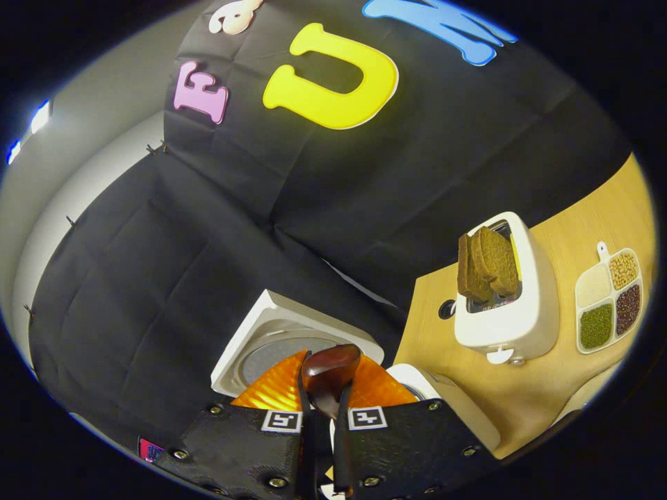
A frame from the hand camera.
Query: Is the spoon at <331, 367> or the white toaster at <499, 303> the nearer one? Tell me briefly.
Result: I'd say the spoon.
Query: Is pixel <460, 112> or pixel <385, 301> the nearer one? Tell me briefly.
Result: I'd say pixel <460, 112>.
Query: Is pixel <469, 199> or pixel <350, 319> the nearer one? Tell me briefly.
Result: I'd say pixel <469, 199>.
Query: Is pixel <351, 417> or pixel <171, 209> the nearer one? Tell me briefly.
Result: I'd say pixel <351, 417>.
